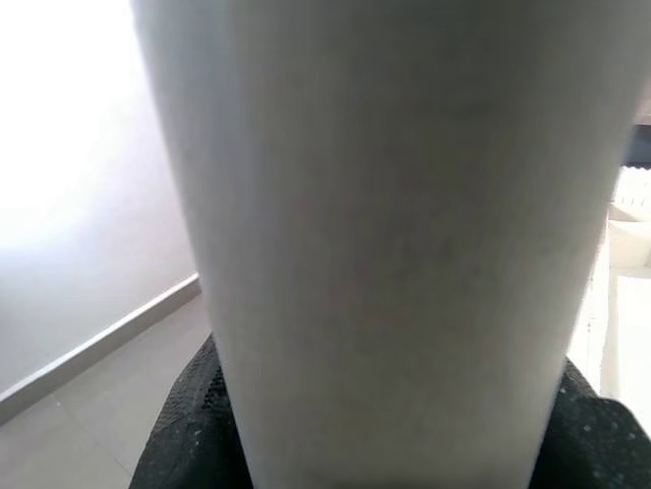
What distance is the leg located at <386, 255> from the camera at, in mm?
45 mm.

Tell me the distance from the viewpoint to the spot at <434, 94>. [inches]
1.5 in.

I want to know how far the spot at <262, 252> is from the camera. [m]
0.048 m.

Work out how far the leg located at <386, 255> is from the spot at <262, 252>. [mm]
15 mm.

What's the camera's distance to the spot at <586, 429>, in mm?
60 mm.

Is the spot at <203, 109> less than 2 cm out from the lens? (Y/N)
N.

